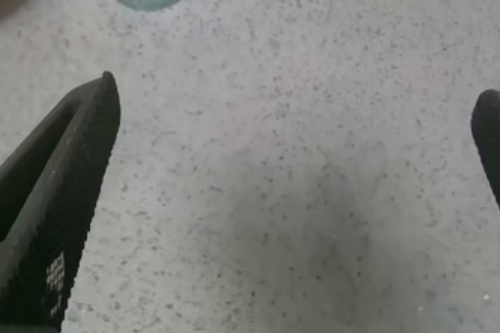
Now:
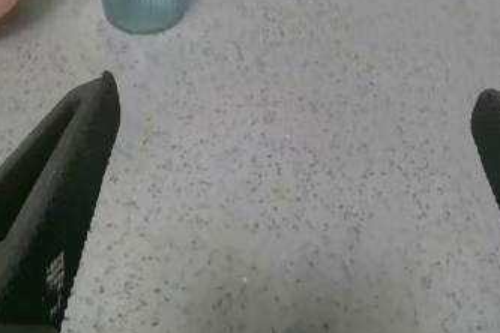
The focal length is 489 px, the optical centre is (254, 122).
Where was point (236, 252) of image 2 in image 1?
[245, 266]
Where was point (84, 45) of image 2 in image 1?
[87, 26]
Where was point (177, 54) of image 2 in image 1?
[186, 35]
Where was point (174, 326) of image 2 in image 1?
out of view
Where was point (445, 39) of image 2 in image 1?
[478, 7]
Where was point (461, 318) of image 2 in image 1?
out of view
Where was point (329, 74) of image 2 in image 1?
[348, 55]
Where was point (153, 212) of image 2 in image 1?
[164, 223]
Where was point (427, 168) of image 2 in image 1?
[443, 169]
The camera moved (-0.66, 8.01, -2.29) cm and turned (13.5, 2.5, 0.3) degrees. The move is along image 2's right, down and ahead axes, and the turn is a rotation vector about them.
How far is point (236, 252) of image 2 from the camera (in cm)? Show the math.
Match in image 1: (245, 266)
Lens distortion: small
With the camera's turn undone = (245, 266) rotated by (-13.5, -2.5, -0.3) degrees = (223, 404)
Disparity in y = 404 - 252 = 152 px
Pixels from centre = 404 - 122 = 282 px
Depth = (focal length · move down - pixels from centre · move ahead) / disparity = (489 · 8.01 - 282 · (-2.29)) / 152 = (3916.89 - (-645.78)) / 152 = 4562.67 / 152 = 30.0 cm
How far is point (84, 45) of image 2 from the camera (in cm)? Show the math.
Match in image 1: (87, 26)
Lens distortion: small
With the camera's turn undone = (87, 26) rotated by (-13.5, -2.5, -0.3) degrees = (66, 143)
Disparity in y = 143 - 45 = 98 px
Pixels from centre = 143 - 122 = 21 px
Depth = (focal length · move down - pixels from centre · move ahead) / disparity = (489 · 8.01 - 21 · (-2.29)) / 98 = (3916.89 - (-48.09)) / 98 = 3964.98 / 98 = 40.5 cm
